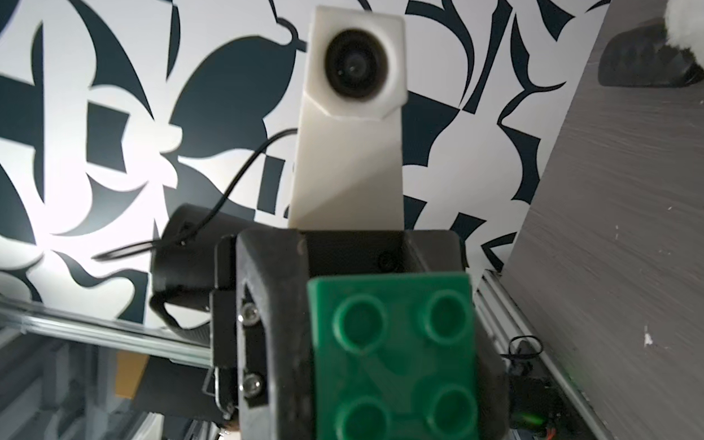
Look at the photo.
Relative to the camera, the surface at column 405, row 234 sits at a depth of 0.14 m.
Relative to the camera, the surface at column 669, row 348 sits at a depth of 0.31 m.
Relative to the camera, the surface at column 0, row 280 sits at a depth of 0.80 m.
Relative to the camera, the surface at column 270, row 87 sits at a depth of 0.66 m.
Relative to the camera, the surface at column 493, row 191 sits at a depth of 0.68 m.
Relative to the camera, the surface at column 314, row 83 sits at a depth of 0.13 m.
